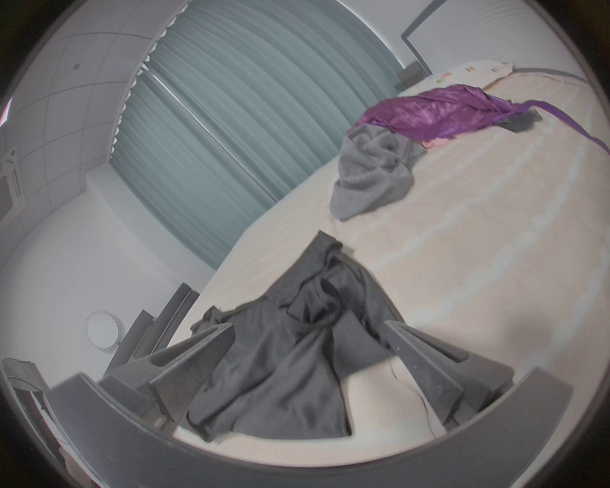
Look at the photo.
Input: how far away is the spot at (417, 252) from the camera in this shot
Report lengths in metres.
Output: 0.150
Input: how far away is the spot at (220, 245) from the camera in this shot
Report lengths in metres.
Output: 2.080
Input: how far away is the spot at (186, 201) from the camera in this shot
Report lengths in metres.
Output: 1.737
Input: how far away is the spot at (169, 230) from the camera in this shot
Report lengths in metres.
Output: 2.057
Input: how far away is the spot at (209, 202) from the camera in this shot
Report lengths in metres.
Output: 1.717
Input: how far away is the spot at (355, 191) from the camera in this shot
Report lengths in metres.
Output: 0.270
